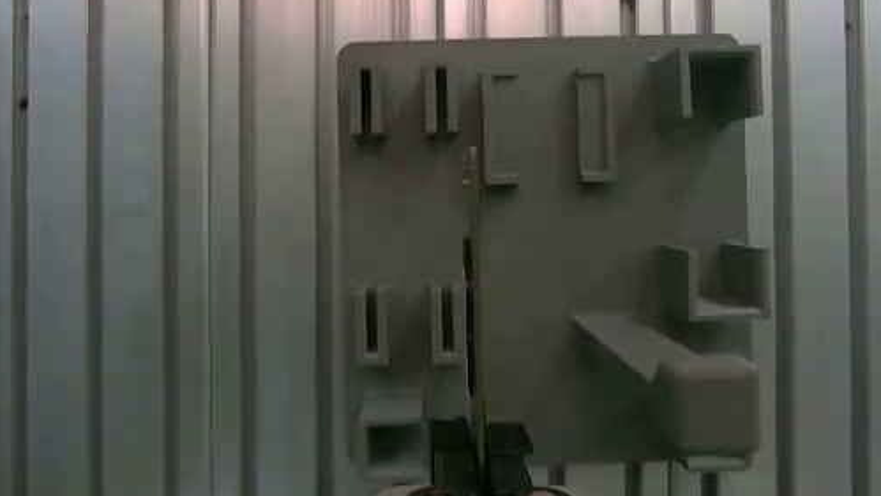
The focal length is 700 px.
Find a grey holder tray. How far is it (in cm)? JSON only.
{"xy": [611, 230], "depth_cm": 35.2}
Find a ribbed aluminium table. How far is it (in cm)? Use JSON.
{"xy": [136, 283], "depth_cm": 35.7}
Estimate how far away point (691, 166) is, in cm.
35.2
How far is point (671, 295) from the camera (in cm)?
33.7
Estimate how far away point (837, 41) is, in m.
0.362
